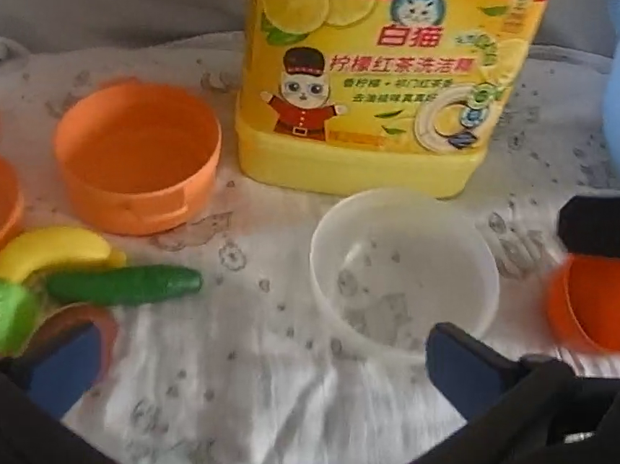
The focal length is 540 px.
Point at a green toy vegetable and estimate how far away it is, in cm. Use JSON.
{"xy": [0, 314], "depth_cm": 21.6}
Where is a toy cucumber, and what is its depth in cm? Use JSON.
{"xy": [123, 285], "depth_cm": 24.9}
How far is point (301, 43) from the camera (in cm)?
24.6
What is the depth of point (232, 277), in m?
0.270
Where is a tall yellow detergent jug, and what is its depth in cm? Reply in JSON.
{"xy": [400, 21], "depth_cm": 23.2}
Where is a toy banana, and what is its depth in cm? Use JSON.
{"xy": [58, 253], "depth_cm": 24.9}
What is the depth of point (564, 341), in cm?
24.4
